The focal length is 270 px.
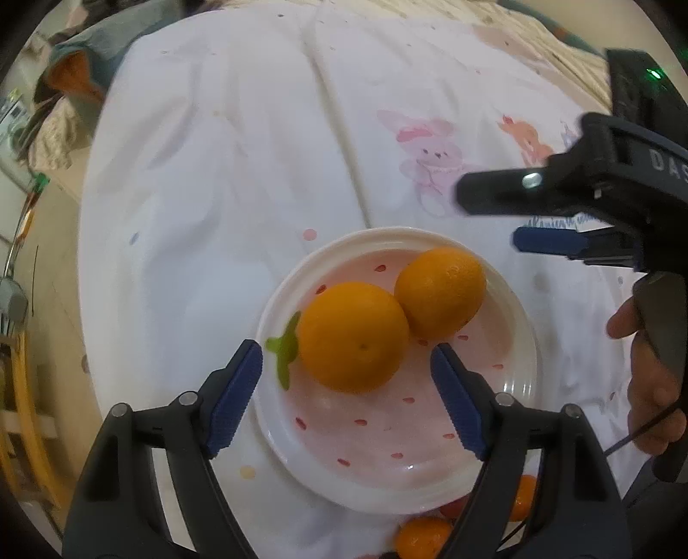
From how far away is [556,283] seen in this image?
0.617 feet

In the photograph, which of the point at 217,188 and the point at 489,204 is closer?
the point at 489,204

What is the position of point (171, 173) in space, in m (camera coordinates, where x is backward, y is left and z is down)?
(-0.179, 0.149, -0.088)

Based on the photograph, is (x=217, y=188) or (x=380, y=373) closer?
(x=380, y=373)

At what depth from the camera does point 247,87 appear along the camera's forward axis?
24.7cm

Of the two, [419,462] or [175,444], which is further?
[419,462]

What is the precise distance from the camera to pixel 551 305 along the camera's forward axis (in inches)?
7.02

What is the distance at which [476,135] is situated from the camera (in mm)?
256

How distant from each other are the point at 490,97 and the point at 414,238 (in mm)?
315

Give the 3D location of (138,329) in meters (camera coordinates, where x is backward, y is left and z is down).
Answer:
(-0.131, 0.135, 0.034)

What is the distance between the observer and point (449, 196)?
0.224 metres

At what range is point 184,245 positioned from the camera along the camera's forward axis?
6.45 inches

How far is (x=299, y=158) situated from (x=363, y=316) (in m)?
0.163

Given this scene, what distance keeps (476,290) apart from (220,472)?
19.4 centimetres

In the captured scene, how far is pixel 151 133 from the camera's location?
17.8cm

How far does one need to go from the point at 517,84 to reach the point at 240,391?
1.971ft

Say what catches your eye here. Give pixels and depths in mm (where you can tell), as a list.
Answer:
- white plate (523, 344): 162 mm
- red fruit (456, 508)

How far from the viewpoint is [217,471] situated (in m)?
0.115
